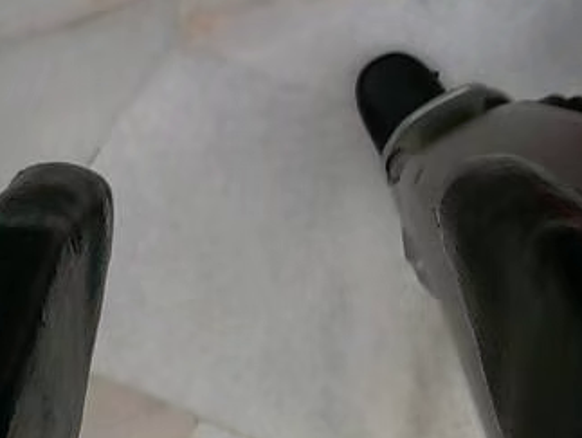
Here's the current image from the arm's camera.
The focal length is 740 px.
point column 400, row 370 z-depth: 657 mm
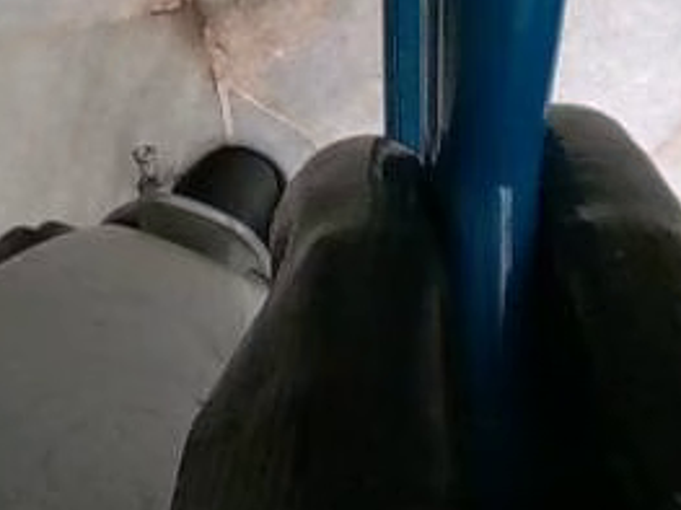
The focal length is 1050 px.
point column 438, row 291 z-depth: 68 mm
